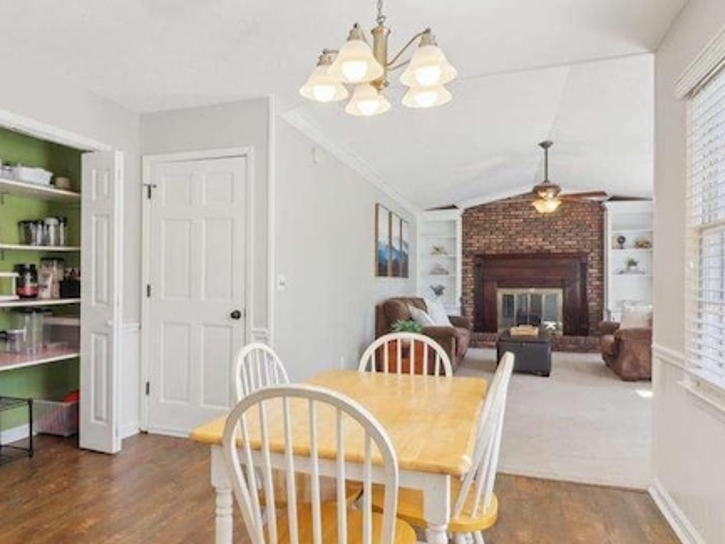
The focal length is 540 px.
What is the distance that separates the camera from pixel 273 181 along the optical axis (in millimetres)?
3772

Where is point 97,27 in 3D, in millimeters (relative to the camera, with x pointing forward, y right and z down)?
(2721, -1362, -1254)

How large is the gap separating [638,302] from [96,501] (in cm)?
851

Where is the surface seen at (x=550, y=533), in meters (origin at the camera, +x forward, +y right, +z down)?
(2.51, 0.84, 1.19)

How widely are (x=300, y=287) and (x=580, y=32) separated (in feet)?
8.09

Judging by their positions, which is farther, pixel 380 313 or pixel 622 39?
pixel 380 313

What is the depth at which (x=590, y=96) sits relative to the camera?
460 cm

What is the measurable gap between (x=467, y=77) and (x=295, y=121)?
1347mm

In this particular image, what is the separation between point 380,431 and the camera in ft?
4.05

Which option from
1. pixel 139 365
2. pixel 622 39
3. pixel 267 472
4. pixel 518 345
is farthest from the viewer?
pixel 518 345

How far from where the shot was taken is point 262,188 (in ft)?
12.4

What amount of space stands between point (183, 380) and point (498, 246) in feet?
22.4

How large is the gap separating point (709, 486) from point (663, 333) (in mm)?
837

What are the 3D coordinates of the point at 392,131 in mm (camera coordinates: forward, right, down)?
(5019, 251, -1259)

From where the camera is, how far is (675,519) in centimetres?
261

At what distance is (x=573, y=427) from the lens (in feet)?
14.2

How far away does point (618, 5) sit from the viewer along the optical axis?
271cm

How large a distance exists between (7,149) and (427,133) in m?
3.48

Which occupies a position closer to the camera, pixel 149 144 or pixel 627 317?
pixel 149 144

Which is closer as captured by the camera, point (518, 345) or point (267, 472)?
point (267, 472)

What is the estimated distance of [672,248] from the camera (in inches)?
111

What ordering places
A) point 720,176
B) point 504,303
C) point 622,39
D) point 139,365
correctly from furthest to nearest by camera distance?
point 504,303 > point 139,365 > point 622,39 > point 720,176

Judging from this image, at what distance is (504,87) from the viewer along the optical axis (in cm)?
425
